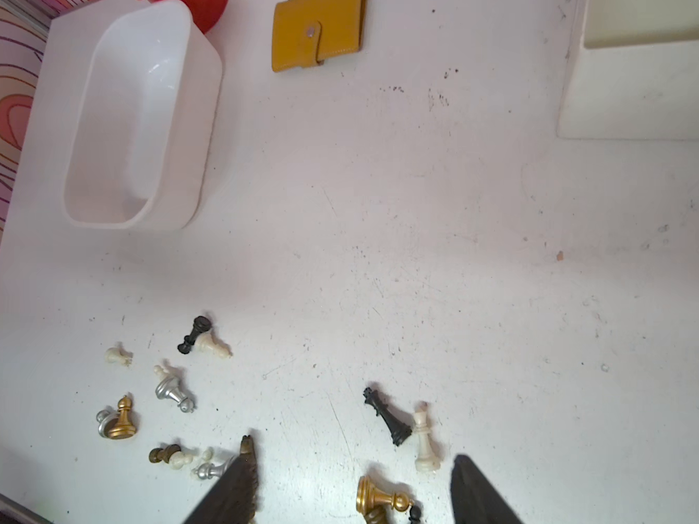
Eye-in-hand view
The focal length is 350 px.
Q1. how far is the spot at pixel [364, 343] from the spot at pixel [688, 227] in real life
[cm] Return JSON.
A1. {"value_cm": 24.5}

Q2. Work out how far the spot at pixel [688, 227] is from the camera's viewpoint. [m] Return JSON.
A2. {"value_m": 0.235}

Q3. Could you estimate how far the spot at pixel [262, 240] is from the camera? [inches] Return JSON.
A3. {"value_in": 14.7}

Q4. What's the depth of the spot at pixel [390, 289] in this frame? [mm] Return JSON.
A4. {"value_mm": 309}

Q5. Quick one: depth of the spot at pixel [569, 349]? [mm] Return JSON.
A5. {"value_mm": 248}

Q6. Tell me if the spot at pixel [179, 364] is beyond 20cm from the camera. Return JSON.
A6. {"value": true}

